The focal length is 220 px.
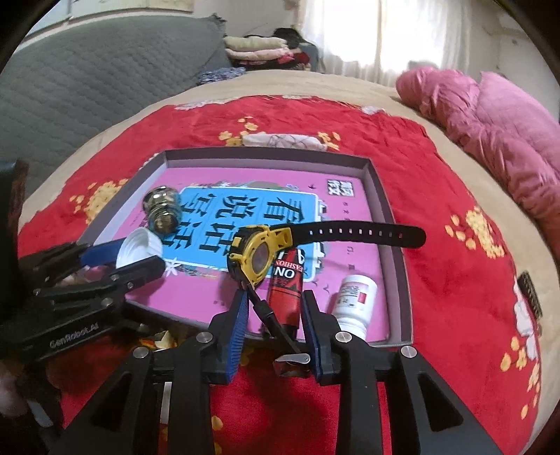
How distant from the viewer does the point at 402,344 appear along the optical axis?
9.8cm

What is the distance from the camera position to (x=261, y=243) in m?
0.146

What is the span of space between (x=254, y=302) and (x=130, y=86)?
1.044 m

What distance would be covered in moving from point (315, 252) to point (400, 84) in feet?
3.408

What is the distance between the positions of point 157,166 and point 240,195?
0.155 meters

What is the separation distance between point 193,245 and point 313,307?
0.133 metres

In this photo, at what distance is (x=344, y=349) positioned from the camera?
0.226 ft

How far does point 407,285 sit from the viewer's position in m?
0.124

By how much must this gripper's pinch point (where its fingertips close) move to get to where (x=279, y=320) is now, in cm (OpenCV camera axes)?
(0.1, 1.5, 0.5)

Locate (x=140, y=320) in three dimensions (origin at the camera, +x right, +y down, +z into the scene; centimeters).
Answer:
(-10.3, 6.1, 13.4)

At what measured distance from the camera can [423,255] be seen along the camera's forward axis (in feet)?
0.592

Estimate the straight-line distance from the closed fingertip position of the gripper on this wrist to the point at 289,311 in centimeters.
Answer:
1.6

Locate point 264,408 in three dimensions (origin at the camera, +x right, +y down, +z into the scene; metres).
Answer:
(-0.007, 0.109, 0.109)

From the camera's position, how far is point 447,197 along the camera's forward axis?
0.824ft

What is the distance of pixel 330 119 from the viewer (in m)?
0.426

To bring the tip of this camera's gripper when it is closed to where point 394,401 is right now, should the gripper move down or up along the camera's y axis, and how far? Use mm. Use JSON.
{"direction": "down", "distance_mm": 20}

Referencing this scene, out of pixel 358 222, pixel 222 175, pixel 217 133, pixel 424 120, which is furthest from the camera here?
pixel 424 120

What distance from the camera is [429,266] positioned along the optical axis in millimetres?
173

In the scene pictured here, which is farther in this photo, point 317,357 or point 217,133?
point 217,133

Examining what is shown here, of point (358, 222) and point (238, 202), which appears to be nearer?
point (358, 222)

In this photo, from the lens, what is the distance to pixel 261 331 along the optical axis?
0.135 m

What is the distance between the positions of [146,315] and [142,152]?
0.355 m

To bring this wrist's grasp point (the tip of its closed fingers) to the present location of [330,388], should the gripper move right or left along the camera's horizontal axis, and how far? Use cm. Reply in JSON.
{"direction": "right", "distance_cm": 3.5}

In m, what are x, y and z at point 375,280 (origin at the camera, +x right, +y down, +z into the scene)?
(0.080, 0.033, 0.159)

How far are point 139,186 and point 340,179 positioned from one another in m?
0.268

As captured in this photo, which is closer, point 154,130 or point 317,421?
point 317,421

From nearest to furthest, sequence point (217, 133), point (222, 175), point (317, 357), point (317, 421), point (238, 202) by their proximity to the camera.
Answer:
point (317, 357)
point (317, 421)
point (238, 202)
point (222, 175)
point (217, 133)
